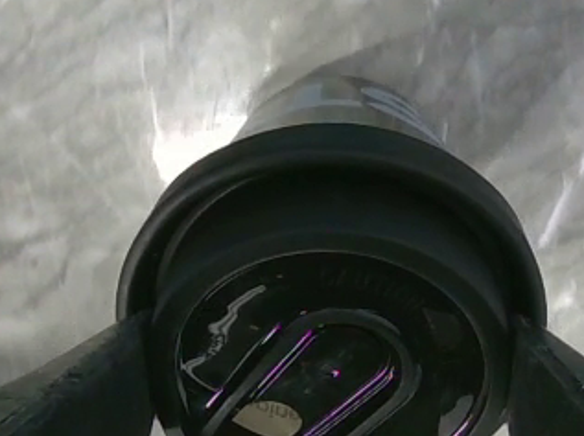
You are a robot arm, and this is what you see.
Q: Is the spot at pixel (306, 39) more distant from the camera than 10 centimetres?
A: yes
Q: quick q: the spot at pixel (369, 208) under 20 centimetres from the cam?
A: yes
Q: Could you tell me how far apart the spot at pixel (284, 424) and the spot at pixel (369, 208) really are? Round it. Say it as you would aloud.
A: five centimetres
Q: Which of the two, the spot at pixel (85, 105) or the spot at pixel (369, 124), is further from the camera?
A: the spot at pixel (85, 105)
